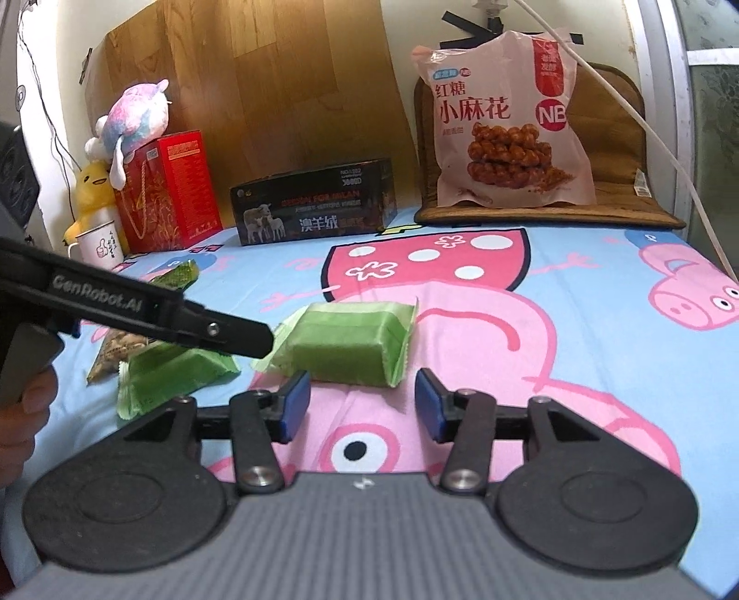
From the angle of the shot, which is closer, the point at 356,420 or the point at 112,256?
the point at 356,420

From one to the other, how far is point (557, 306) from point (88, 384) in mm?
364

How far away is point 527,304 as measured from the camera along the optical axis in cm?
21.2

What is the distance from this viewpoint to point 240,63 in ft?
1.583

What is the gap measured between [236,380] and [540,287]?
0.715 feet

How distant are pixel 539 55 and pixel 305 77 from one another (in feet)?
1.170

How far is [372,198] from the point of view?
401 millimetres

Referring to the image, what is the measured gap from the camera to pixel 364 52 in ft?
1.409

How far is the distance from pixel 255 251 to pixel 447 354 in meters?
0.320

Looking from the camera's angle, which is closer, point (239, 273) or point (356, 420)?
point (356, 420)

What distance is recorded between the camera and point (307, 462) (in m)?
0.142

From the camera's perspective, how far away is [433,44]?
42.1 centimetres

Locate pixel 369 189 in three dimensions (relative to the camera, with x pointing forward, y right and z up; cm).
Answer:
(39.5, 1.2, 12.7)

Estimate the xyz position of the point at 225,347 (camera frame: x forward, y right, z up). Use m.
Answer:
(0.143, -0.059, -0.023)

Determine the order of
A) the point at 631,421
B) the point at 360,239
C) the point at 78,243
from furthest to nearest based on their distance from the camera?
the point at 78,243, the point at 360,239, the point at 631,421

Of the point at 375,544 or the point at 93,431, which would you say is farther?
the point at 93,431

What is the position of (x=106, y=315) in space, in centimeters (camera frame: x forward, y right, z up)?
(10.4, -9.6, -0.7)

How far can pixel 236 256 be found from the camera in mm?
430

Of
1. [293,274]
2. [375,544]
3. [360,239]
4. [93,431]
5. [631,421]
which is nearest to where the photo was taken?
[375,544]

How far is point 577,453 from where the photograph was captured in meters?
0.056

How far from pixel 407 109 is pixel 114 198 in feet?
1.969

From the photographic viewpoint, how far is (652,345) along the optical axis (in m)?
0.147

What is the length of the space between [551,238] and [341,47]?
415 millimetres
